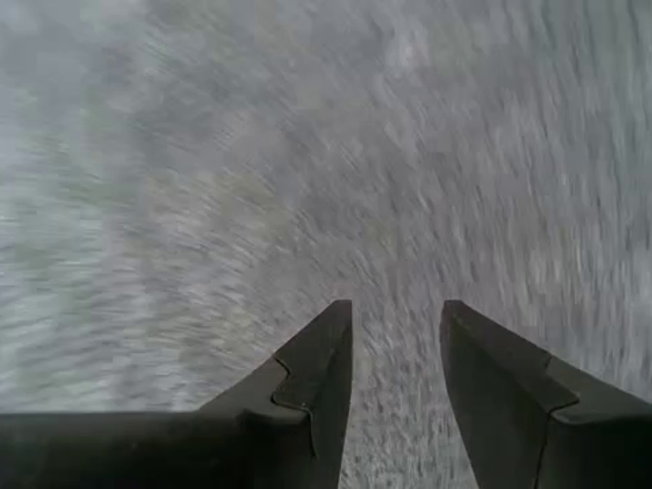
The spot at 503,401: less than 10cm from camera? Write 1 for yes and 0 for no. 1
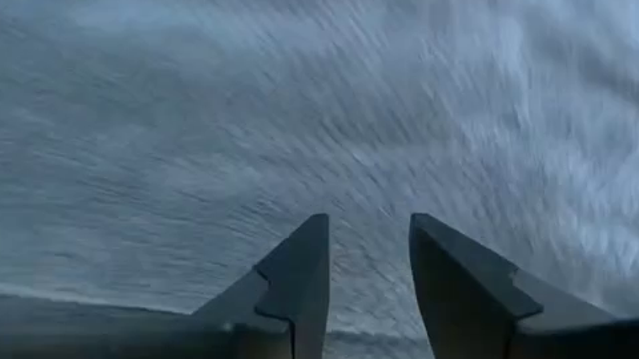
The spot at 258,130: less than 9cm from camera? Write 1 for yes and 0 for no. 0
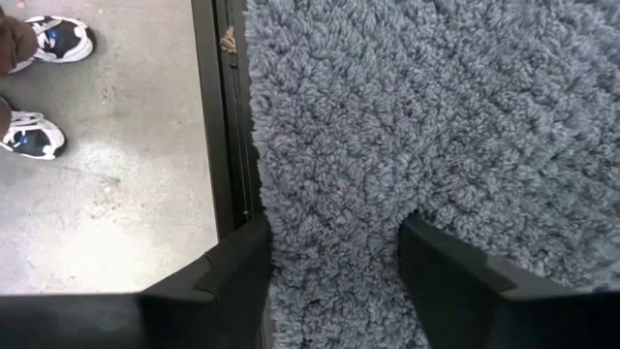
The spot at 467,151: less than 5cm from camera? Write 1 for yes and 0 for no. 0
